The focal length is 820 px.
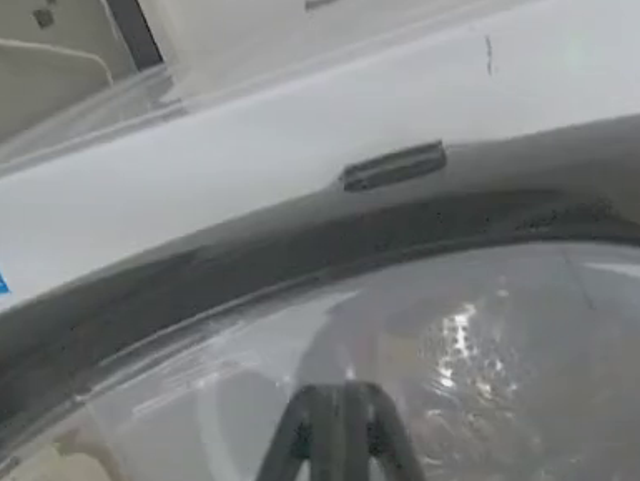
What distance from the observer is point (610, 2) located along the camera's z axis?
533 millimetres

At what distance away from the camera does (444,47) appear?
56.5cm

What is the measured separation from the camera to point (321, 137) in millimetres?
589

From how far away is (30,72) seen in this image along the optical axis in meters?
0.92

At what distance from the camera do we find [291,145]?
0.59 metres

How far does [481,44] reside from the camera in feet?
1.83

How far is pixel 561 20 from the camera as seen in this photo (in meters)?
0.54

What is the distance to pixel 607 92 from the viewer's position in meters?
0.55

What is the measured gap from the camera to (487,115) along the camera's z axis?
0.57 m
